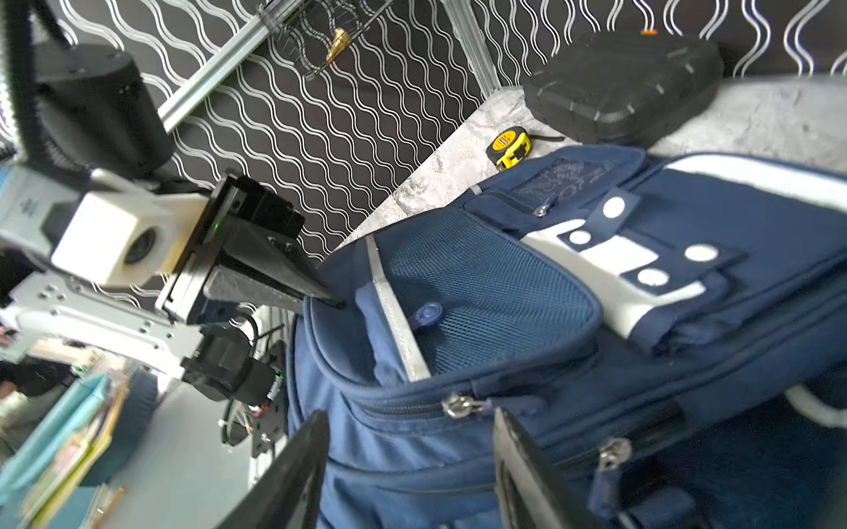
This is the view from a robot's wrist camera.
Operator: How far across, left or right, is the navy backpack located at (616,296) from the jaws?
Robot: Right: 12.6 cm
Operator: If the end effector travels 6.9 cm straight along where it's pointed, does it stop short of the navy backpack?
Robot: Yes
